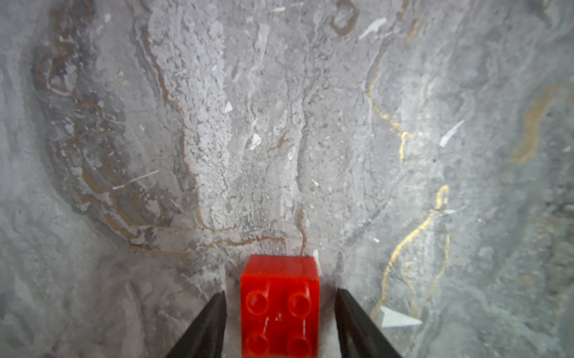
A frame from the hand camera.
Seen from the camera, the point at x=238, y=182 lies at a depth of 9.5 cm.
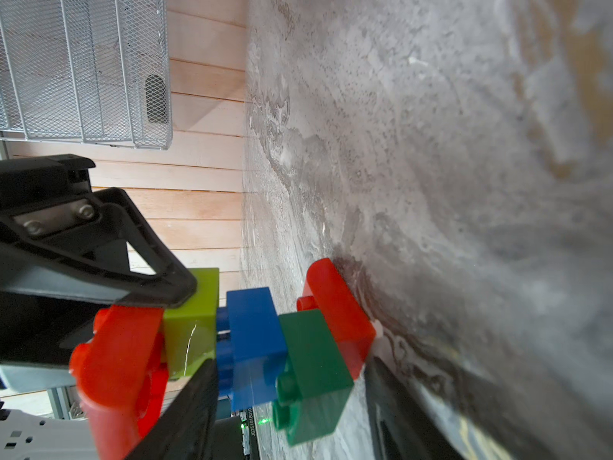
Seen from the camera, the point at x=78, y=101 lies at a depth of 36.2 cm.
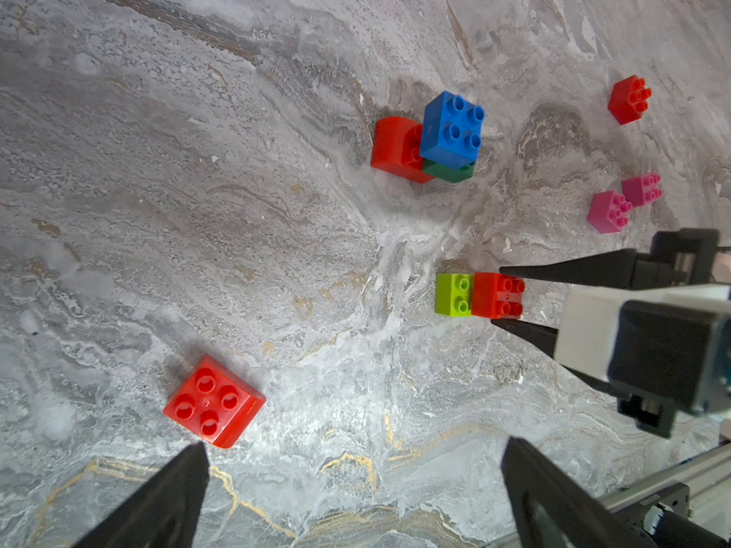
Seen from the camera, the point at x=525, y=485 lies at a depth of 8.4 cm.
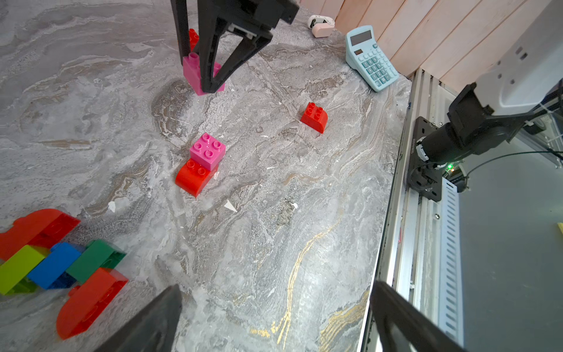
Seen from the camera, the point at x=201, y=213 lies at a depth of 24.7 cm.
